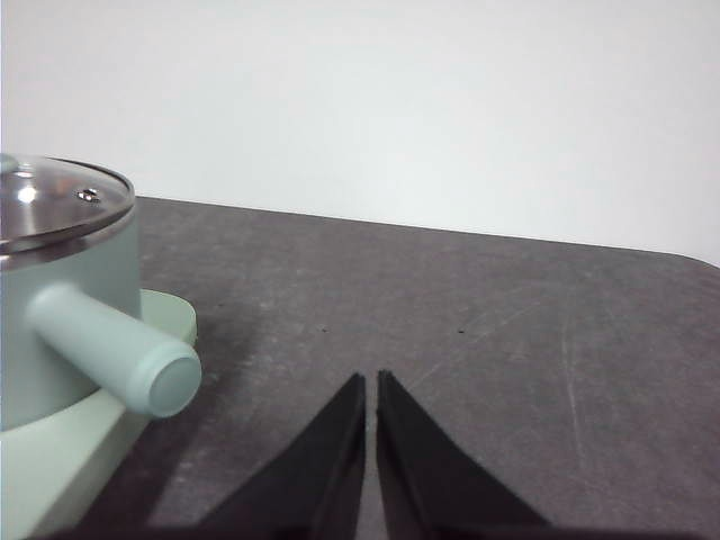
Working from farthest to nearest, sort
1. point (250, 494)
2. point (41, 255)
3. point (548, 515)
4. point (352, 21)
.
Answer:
point (352, 21) > point (548, 515) > point (41, 255) > point (250, 494)

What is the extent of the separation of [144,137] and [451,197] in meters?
0.441

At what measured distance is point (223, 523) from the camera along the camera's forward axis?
0.067 meters

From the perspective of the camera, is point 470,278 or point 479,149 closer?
point 470,278

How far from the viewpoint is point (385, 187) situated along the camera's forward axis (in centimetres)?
72.3

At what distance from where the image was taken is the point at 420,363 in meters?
0.416

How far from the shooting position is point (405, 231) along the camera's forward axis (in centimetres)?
71.7

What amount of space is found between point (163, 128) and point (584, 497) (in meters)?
0.669

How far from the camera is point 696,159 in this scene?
0.675 meters

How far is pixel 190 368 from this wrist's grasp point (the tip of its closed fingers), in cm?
10.7

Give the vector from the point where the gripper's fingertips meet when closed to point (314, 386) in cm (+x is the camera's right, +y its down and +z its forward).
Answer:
(-4.1, 5.8, 25.3)

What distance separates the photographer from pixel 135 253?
0.953 ft

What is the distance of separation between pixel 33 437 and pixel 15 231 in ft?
0.312

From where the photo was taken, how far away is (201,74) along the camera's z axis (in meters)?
0.680

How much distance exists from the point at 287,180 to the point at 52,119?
0.338 metres

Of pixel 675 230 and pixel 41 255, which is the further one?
pixel 675 230

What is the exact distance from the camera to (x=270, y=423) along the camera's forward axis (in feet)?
1.102

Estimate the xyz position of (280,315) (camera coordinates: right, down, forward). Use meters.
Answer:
(-0.081, 0.044, 0.466)

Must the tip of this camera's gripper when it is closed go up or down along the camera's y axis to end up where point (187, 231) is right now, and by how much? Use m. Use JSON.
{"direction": "up", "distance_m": 0.076}

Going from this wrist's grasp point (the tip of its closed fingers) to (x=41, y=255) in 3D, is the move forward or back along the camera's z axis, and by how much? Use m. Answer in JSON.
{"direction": "forward", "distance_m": 0.099}

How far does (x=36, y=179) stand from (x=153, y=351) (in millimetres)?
157

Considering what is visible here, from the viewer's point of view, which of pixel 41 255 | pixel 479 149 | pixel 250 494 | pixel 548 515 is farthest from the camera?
pixel 479 149

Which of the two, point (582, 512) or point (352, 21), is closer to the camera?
point (582, 512)

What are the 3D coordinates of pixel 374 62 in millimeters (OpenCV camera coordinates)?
(7, -267, 659)

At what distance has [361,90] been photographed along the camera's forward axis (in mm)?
673

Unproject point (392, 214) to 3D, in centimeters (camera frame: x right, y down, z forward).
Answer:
(3.4, -7.9, 73.8)

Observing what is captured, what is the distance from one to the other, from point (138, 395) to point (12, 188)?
161 millimetres
